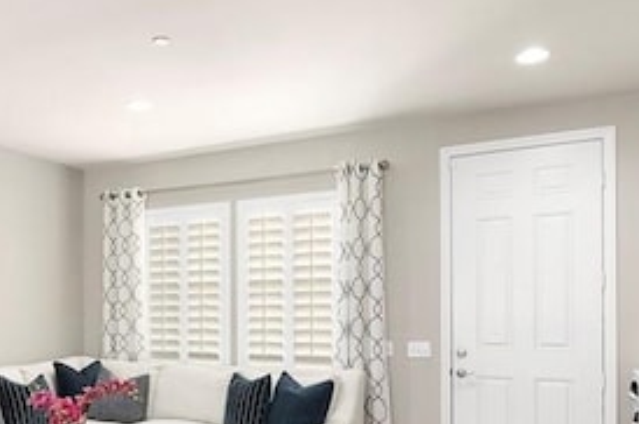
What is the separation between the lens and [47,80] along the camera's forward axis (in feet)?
12.2

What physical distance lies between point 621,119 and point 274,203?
2389 millimetres

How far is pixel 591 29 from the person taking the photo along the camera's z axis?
3557 mm

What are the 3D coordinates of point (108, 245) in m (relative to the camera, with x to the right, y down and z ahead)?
(-1.92, 0.31, 5.64)

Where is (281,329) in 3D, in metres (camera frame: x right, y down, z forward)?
(-0.33, 0.95, 5.09)

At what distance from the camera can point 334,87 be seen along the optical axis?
4.15 meters

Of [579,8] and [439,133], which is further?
[439,133]

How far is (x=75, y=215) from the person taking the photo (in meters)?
5.84

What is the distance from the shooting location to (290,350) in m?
5.03

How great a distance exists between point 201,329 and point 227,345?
28cm

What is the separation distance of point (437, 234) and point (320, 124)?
1159 mm

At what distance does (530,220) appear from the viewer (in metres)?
4.62

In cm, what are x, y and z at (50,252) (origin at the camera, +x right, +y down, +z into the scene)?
(-240, 36, 545)

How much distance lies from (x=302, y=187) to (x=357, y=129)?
0.60 meters

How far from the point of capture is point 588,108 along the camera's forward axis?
462 centimetres

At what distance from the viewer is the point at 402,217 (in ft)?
16.1

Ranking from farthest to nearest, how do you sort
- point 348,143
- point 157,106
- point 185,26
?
1. point 348,143
2. point 157,106
3. point 185,26

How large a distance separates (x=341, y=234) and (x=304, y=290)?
1.74ft

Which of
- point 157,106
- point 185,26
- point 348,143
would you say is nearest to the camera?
point 185,26

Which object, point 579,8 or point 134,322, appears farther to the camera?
point 134,322

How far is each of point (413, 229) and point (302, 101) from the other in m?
1.25

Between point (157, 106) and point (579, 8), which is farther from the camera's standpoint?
point (157, 106)

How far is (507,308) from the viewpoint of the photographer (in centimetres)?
458
